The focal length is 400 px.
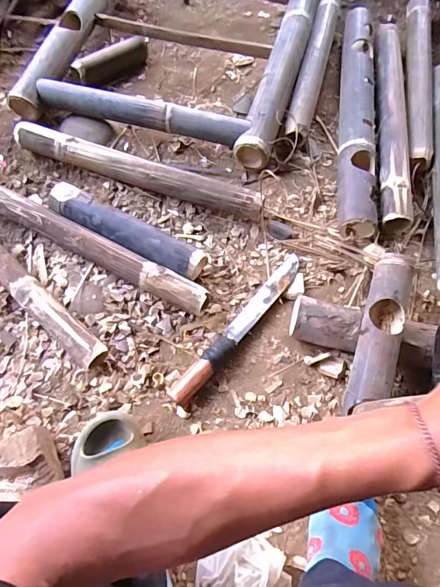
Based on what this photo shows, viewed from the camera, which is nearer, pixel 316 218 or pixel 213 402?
pixel 213 402

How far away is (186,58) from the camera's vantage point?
1017mm

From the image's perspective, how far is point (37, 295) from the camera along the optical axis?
680 millimetres

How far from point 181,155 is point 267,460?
2.532ft

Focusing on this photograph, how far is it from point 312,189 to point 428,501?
1.920 ft

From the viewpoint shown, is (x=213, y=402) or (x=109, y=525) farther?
(x=213, y=402)

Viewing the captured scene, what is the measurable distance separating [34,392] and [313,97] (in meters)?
0.811

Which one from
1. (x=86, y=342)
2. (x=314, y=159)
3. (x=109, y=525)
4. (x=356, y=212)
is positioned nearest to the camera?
(x=109, y=525)

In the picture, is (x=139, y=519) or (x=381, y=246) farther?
(x=381, y=246)

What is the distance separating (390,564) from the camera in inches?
22.32

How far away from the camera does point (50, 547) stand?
20.1cm

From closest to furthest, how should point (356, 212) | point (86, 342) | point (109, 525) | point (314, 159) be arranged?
point (109, 525), point (86, 342), point (356, 212), point (314, 159)

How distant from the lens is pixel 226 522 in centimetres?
21.1

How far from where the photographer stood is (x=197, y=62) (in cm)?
100.4

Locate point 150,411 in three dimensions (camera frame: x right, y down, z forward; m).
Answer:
(-0.114, 0.193, 0.654)

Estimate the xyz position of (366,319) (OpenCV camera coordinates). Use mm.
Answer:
(232, 42, 633)

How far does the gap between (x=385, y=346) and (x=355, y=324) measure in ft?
0.205

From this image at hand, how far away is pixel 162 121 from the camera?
837mm

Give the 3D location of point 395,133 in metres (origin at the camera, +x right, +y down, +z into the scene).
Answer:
(0.359, -0.328, 0.816)

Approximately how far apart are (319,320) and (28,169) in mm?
696

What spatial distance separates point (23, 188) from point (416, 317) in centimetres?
82.4

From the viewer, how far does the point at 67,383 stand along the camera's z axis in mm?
671

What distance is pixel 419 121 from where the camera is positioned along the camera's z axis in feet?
2.773
